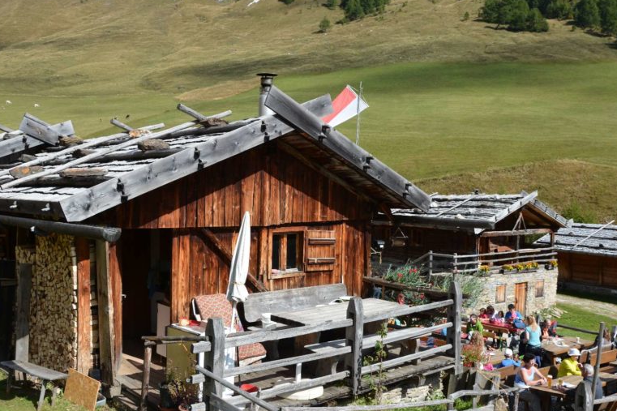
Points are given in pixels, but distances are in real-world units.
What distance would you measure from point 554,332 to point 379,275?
9.79 metres

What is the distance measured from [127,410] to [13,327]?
351cm

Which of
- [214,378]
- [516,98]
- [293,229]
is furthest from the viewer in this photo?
[516,98]

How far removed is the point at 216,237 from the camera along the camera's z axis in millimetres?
11861

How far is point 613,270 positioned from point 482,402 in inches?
947

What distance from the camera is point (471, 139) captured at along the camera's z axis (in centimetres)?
5526

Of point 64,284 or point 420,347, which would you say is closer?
point 64,284

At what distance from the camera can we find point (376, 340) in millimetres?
10656

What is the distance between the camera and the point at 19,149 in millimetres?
17473

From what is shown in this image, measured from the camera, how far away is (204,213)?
37.9 ft

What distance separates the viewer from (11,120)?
65322 millimetres

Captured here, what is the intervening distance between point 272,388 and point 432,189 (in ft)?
118

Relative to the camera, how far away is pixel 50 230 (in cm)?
1032

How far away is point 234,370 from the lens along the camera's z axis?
9.08 m

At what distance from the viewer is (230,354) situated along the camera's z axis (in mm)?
10192

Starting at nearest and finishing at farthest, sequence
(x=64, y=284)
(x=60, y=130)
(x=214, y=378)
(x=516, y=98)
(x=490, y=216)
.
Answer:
(x=214, y=378) < (x=64, y=284) < (x=60, y=130) < (x=490, y=216) < (x=516, y=98)

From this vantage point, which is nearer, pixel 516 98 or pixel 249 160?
pixel 249 160

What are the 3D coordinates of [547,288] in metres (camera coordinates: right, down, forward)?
(10.52, 3.64, 29.98)

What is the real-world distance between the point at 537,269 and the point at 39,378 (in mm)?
23330

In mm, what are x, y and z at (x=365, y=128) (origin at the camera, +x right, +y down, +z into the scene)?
(4930, -6679, 59815)

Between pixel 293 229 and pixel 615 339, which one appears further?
pixel 615 339

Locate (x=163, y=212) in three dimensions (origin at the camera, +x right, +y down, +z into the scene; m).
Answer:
(-2.31, 0.12, 11.06)

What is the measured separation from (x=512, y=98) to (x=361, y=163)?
65335mm
